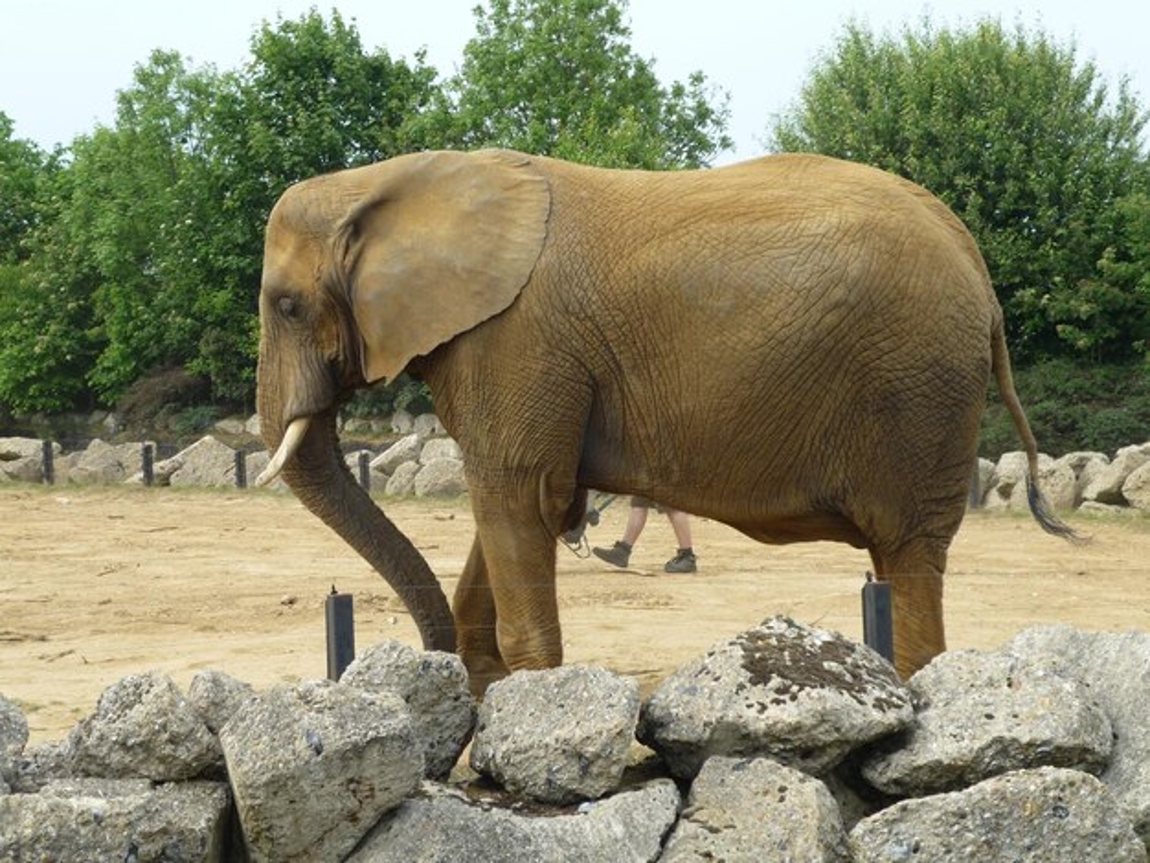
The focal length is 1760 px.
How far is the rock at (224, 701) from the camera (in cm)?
555.1
